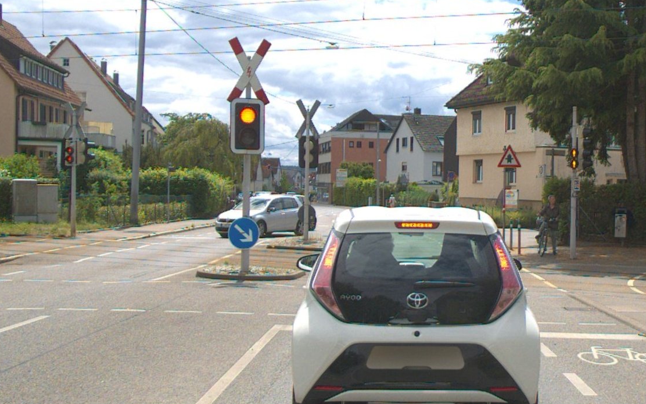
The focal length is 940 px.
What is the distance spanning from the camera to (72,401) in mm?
7205

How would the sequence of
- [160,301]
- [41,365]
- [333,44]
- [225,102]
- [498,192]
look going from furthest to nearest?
[498,192]
[333,44]
[225,102]
[160,301]
[41,365]

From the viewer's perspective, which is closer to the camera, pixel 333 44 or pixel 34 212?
pixel 34 212

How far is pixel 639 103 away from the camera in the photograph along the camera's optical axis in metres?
28.3

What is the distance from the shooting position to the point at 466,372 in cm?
574

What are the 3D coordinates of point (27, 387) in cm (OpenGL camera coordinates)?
(-235, -141, -781)

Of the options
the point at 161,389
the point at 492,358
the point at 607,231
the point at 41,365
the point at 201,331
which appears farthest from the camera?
the point at 607,231

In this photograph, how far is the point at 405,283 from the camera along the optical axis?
238 inches

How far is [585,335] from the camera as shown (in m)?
11.0

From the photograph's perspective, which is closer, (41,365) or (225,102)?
(41,365)

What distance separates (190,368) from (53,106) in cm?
5874

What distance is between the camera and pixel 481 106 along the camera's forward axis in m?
56.0

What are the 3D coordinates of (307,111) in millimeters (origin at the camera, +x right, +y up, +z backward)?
(-502, 2818, -30882)

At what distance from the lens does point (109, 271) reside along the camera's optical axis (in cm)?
1999

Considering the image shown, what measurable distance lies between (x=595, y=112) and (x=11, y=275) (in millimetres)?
16181

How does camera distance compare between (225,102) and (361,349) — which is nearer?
(361,349)

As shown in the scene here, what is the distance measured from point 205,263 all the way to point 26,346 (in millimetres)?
12891

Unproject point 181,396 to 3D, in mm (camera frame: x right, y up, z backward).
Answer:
(-1082, -1433, -7408)

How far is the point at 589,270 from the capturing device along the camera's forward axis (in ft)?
75.9

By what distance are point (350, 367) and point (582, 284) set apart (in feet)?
47.7

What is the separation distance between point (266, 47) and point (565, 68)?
11.2 metres

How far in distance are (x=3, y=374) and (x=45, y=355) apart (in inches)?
37.5

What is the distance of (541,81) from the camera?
25661mm
